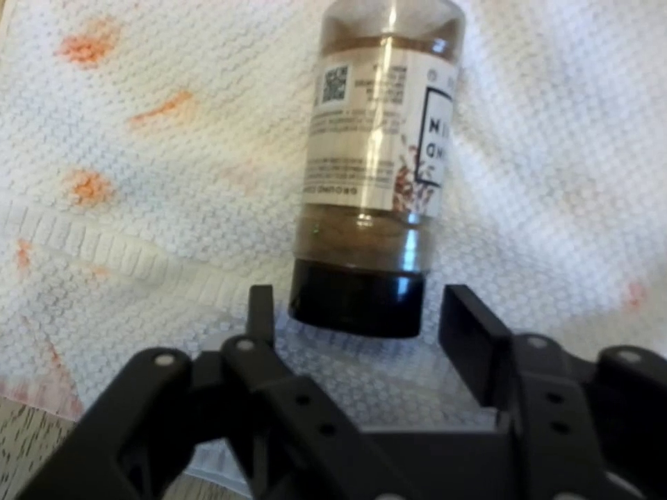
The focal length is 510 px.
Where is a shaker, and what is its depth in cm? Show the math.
Position in the image: (374, 139)
Edge pixels: (306, 156), (446, 173)
Size in the image = √((446 − 306)² + (173 − 156)²) = 141 px
True size ≈ 4.5 cm
Distance from the camera = focal length × true size ÷ size in the image = 510 × 4.5 ÷ 141 = 16.3 cm
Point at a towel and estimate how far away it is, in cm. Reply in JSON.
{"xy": [209, 166], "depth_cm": 19.0}
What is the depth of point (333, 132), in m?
0.16
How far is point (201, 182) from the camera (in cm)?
19.0
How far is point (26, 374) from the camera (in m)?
0.20
